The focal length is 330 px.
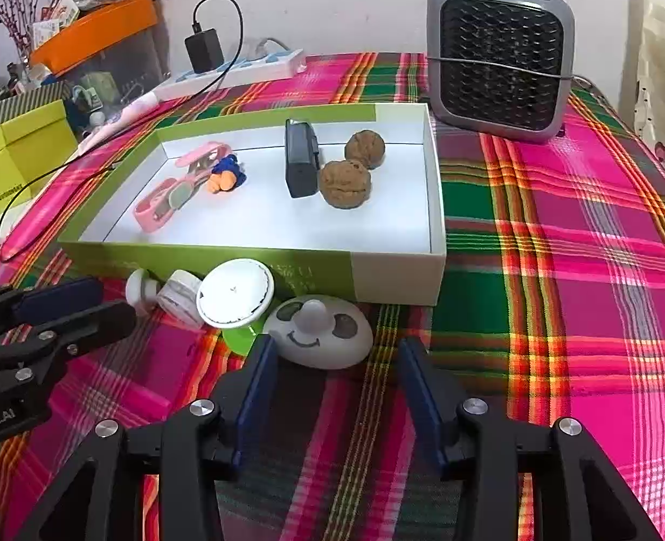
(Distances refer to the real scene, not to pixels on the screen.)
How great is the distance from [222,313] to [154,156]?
22.0 cm

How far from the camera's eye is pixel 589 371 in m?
0.11

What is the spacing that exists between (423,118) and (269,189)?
122 mm

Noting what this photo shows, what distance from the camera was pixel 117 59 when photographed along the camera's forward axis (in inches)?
16.54

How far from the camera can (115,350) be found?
0.15 metres

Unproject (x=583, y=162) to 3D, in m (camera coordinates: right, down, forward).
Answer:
(0.209, -0.088, 0.206)

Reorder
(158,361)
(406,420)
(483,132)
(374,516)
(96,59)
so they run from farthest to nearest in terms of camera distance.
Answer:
(96,59)
(483,132)
(158,361)
(406,420)
(374,516)

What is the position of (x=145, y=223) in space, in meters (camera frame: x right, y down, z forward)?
(-0.132, -0.032, 0.206)

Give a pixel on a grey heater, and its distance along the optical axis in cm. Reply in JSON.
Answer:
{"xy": [501, 59], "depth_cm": 18.1}

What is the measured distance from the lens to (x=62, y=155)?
1.256ft

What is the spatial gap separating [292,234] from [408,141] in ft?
0.39

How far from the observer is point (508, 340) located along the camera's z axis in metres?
0.13

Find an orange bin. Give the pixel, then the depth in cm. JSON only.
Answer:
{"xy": [94, 30], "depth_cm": 33.4}

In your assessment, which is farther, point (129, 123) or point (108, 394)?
point (129, 123)

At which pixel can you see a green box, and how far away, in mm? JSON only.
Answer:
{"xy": [390, 275], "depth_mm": 134}

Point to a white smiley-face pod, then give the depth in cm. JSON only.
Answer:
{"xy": [320, 332], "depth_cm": 12.3}

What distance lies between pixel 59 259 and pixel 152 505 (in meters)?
0.23

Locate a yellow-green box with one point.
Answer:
[8, 163]

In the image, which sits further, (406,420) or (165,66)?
(165,66)

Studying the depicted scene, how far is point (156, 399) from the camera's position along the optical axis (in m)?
0.14

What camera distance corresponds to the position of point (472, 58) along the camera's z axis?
0.19m

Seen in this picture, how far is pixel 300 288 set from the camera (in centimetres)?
15.0
